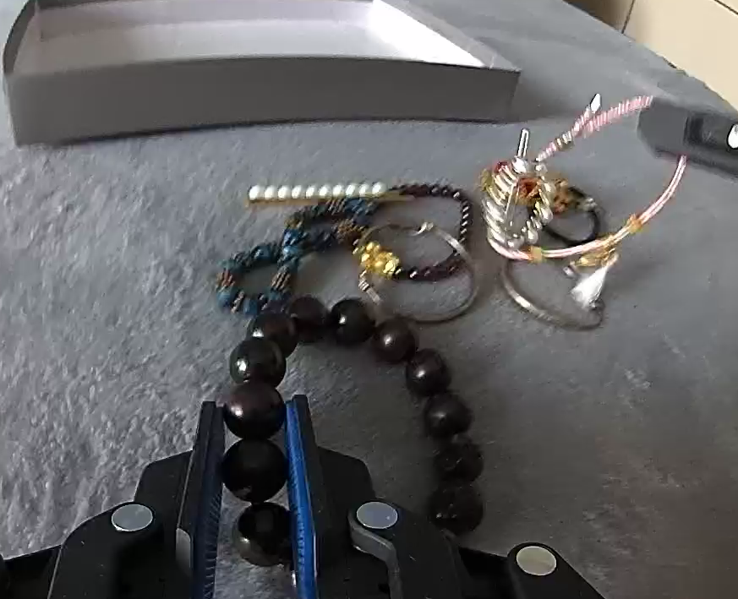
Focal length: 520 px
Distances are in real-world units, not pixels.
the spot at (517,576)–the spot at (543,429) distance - 94 millimeters
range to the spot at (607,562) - 126 millimeters
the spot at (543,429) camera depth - 156 millimeters
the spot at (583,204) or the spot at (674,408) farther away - The spot at (583,204)
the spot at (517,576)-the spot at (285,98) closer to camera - The spot at (517,576)
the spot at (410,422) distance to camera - 147 millimeters
